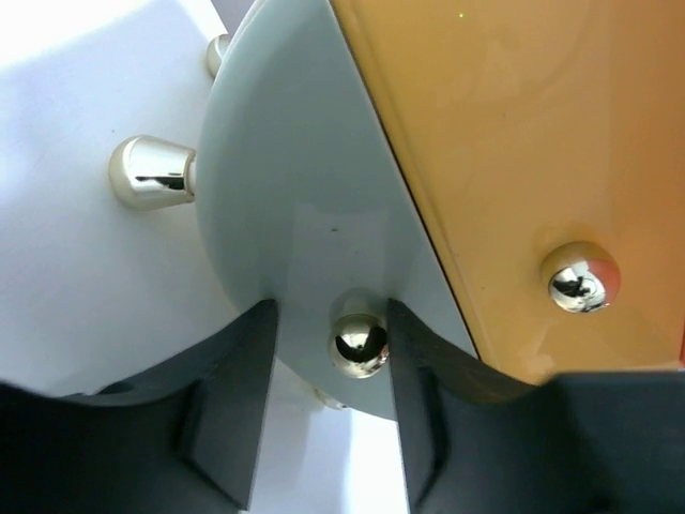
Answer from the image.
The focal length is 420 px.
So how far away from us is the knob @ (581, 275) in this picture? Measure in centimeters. 12.8
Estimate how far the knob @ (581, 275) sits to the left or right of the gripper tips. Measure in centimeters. 7.9 right
